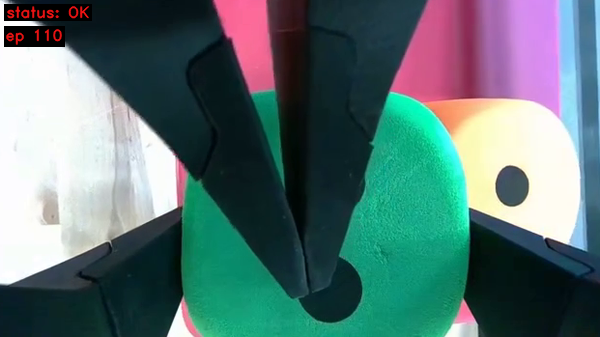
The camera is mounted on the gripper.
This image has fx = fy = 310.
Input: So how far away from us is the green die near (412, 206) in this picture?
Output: I'd say 7.8 centimetres.
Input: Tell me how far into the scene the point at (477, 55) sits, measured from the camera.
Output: Around 22.4 centimetres.
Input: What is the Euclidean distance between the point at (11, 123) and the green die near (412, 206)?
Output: Around 23.6 centimetres.
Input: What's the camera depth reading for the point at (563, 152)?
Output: Its depth is about 14.2 centimetres.
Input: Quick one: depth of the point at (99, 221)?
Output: The depth is 19.5 centimetres.
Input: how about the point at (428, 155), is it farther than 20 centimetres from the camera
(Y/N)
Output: N.
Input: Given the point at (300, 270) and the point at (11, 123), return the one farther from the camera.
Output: The point at (11, 123) is further away.
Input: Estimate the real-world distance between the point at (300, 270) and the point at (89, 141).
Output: Straight line: 18.6 centimetres.
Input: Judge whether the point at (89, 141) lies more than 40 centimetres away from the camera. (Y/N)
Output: N.
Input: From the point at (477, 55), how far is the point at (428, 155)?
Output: About 19.2 centimetres, straight-line.
